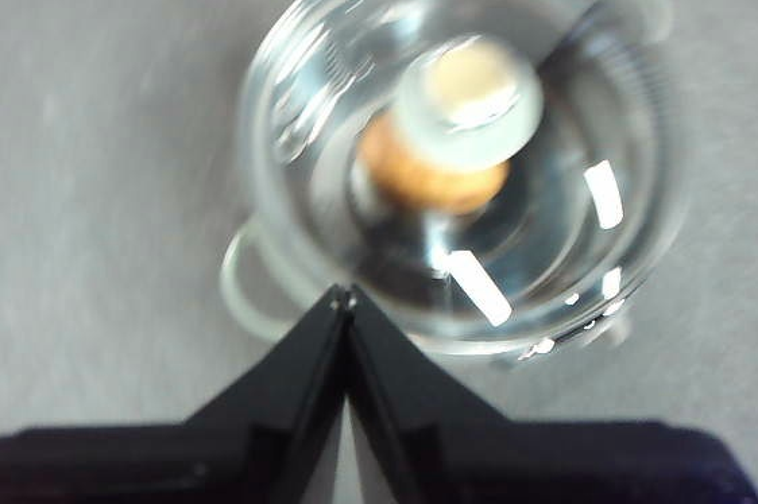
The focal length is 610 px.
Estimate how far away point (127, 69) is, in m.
0.519
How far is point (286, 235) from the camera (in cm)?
32.6
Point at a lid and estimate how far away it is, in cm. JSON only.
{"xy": [567, 123], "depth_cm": 42.1}
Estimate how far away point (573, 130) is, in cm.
41.9
